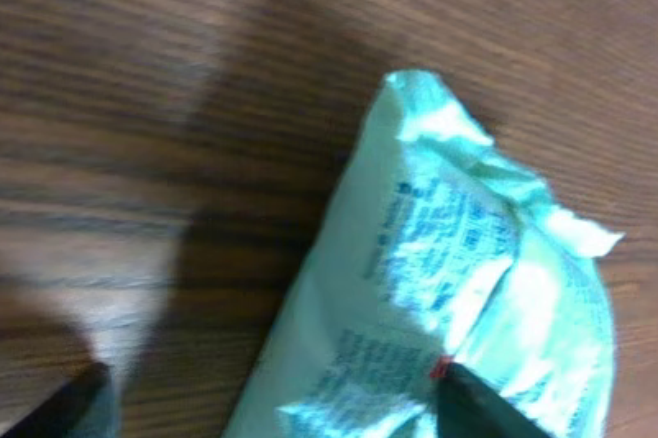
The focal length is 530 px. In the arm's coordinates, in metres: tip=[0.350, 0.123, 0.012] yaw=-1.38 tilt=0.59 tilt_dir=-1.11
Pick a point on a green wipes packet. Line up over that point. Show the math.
Green wipes packet: pixel (448, 273)
Going straight down, the gripper lands at: (266, 393)
Error right in the image ≈ 0.022 m
Error up in the image ≈ 0.025 m
Image right, in the arm's axes = (cos(yaw), sin(yaw)) = (cos(-1.38), sin(-1.38)) = (0.190, -0.982)
Image up, in the arm's axes = (-sin(yaw), cos(yaw)) = (0.982, 0.190)
Move = error right * image right + error up * image up = 0.022 * (0.190, -0.982) + 0.025 * (0.982, 0.190) = (0.029, -0.017) m
Goal = tip + move = (0.350, 0.123) + (0.029, -0.017) = (0.379, 0.106) m
Distance to move = sqrt(0.029^2 + (-0.017)^2) = 0.034 m
Lined up before the move (within 0.02 m)? 0.034 >= 0.02, so no
